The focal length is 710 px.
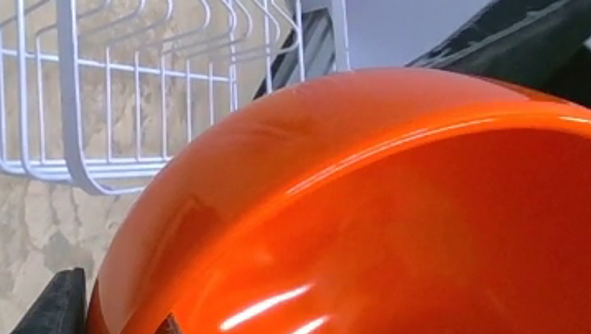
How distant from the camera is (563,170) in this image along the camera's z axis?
0.144 metres

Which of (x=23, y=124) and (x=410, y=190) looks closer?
(x=410, y=190)

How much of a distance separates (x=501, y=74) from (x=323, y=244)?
0.067 m

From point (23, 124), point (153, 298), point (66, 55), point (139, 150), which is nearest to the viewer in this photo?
point (153, 298)

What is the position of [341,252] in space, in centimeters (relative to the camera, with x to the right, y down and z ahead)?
(1.0, 2.0, 16.9)

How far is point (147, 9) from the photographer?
0.521 m

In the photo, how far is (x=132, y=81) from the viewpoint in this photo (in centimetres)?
50.2

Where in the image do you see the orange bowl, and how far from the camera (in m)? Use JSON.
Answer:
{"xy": [414, 250], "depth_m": 0.170}

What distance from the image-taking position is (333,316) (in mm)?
175

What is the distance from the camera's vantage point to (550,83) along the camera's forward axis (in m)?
0.225

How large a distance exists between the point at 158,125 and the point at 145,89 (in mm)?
30

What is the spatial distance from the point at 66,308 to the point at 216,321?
5.2 centimetres

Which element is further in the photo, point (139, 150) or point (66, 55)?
point (139, 150)

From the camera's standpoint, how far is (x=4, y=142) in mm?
386

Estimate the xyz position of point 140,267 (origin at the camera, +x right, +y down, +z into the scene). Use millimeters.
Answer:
(-24, 15, 106)

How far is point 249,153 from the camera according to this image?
112mm

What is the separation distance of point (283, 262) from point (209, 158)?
5.6cm

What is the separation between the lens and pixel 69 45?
0.299 m
